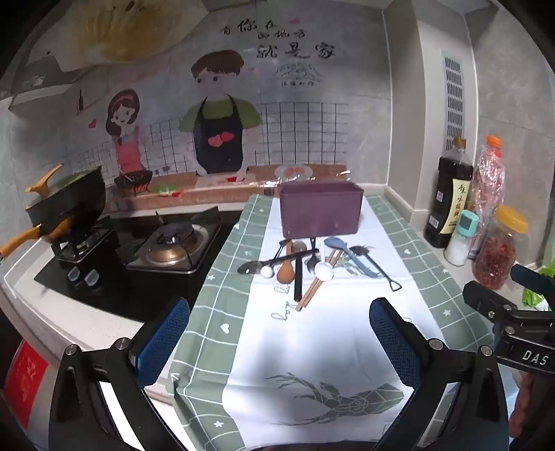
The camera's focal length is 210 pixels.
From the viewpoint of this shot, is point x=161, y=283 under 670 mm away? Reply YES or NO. YES
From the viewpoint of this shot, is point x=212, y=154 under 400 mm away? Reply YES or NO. NO
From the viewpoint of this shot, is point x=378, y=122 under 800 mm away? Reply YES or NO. YES
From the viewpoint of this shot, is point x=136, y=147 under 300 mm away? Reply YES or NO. NO
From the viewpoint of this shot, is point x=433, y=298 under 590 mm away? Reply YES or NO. YES
